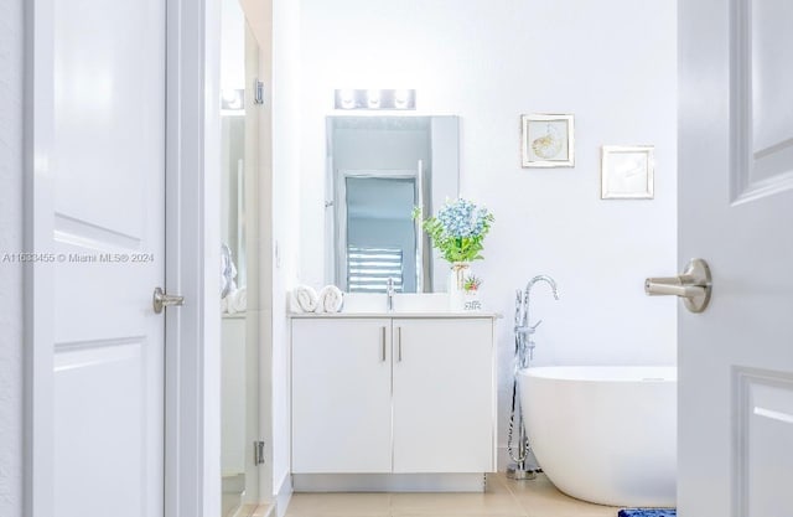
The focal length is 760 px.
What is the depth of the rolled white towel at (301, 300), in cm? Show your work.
Opposite edges: (288, 299), (318, 299)
Physical span: about 14.1 cm
Span in the image = 318 - 288 = 30 px
Depth = focal length * physical span / span in the image = 760 * 14.1 / 30 = 357.2 cm
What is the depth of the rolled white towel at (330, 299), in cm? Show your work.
Opposite edges: (330, 284), (330, 313)
Physical span: about 13.6 cm
Span in the image = 313 - 284 = 29 px
Depth = focal length * physical span / span in the image = 760 * 13.6 / 29 = 356.4 cm
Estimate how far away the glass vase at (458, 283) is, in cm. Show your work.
Opposite edges: (461, 262), (454, 310)
Physical span: about 25.0 cm
Span in the image = sqrt((461 - 454)^2 + (310 - 262)^2) = 49 px
Depth = focal length * physical span / span in the image = 760 * 25.0 / 49 = 387.8 cm
